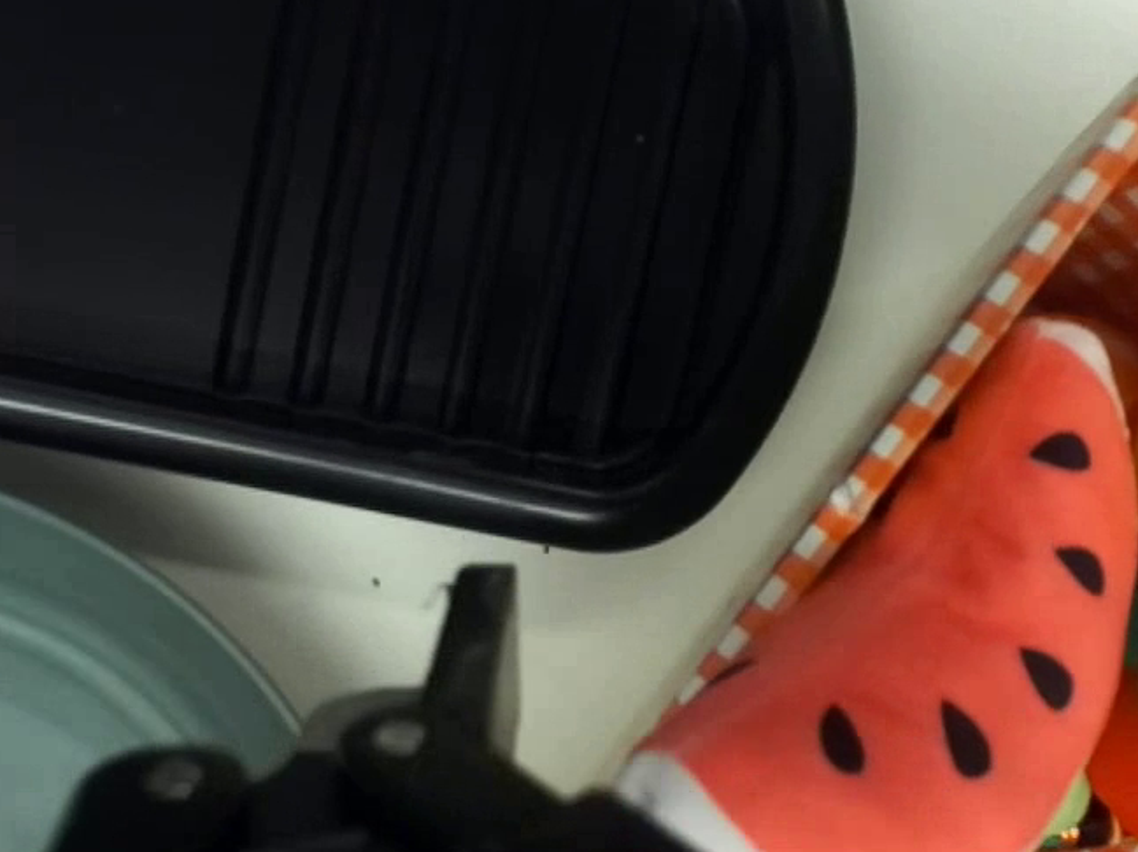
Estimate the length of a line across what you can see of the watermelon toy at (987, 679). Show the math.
True span ≈ 4.9 cm
Opposite edges: (845, 553), (1083, 764)
Apparent span = √((1083 − 845)² + (764 − 553)²) = 318 px
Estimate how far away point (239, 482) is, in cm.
28.6
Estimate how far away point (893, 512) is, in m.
0.221
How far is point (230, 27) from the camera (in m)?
0.299
